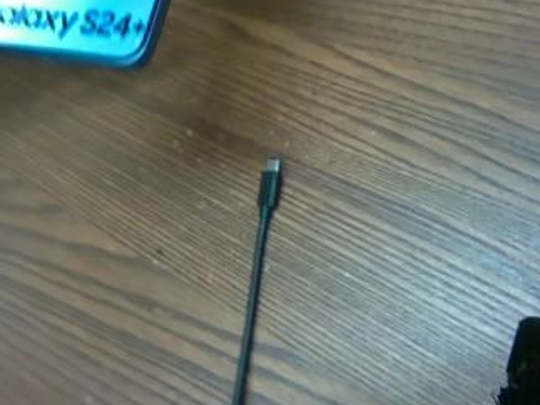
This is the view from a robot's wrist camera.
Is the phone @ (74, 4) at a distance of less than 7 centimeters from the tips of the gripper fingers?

No.

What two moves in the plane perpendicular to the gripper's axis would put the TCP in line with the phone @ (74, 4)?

6.6 centimeters to the left, 3.5 centimeters up.

